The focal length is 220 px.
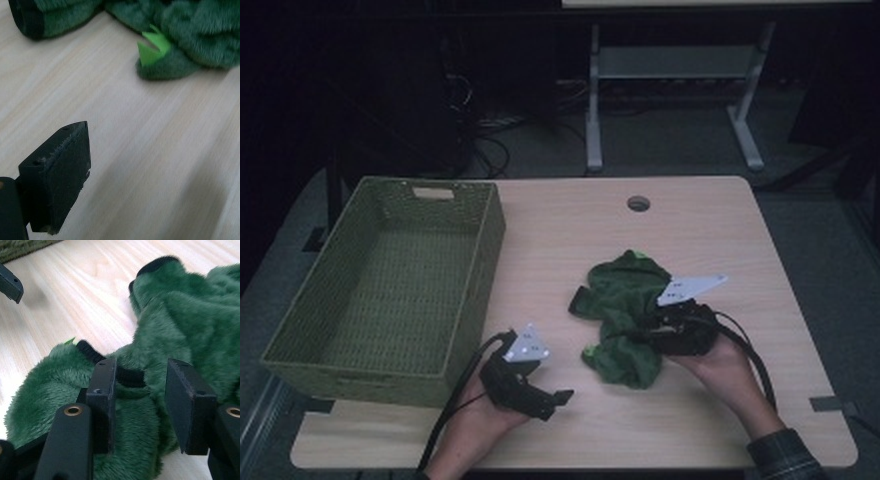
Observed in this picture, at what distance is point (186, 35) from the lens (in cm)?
12.7

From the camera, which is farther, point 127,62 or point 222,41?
point 127,62

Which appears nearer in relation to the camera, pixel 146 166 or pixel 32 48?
pixel 146 166

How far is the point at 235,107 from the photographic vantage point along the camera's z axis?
133 mm

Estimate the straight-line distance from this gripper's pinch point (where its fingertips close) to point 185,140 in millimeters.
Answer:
20

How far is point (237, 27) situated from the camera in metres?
0.118

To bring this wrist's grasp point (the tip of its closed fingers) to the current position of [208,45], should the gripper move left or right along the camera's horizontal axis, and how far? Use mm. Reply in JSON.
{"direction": "right", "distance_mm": 27}

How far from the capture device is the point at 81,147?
0.085 m

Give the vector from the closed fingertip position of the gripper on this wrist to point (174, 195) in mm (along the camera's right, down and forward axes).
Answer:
(2, 33, 2)

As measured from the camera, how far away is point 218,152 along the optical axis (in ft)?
0.396

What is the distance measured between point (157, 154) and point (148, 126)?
0.018 meters

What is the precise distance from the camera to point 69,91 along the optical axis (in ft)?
0.485

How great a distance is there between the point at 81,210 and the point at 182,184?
54mm

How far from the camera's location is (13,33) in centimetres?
17.5

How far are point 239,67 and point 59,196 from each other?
5.73 inches

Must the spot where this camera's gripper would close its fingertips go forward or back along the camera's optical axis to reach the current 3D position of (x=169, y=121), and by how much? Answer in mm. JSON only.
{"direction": "forward", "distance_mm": 22}

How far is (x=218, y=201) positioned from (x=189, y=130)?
4.3 centimetres

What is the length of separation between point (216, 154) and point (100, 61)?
10.0 centimetres

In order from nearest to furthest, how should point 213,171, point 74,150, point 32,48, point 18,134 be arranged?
point 74,150, point 213,171, point 18,134, point 32,48

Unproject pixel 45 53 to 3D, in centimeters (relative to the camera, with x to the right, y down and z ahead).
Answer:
(-5.2, -4.7, 16.4)

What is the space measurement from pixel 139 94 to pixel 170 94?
2.1 cm

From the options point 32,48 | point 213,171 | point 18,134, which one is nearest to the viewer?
point 213,171

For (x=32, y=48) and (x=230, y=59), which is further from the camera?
(x=32, y=48)

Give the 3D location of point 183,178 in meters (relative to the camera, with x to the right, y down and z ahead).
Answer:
(0.035, 0.032, 0.116)

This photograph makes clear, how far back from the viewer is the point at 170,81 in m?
0.146

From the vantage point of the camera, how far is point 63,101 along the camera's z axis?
145 mm

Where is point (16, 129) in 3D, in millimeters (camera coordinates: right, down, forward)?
(-60, 6, 138)
